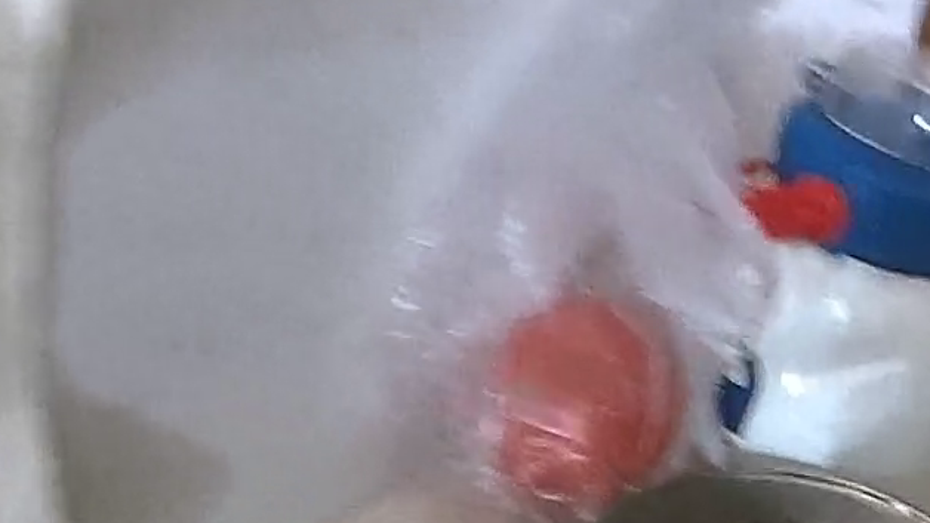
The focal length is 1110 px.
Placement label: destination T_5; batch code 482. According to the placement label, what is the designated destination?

The destination is T_5.

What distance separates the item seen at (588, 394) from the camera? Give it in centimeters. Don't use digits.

thirty-three centimetres

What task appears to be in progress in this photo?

The task is not certain, but it may involve handling or bagging the objects in view.

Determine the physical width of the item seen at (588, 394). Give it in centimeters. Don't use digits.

seven centimetres

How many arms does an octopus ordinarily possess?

An octopus ordinarily possesses eight arms.

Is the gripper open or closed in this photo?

This cannot be determined, because the gripper's jaws are not clearly visible in the photo.

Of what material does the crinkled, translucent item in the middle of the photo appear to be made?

It appears to be made of thin, flexible plastic film.

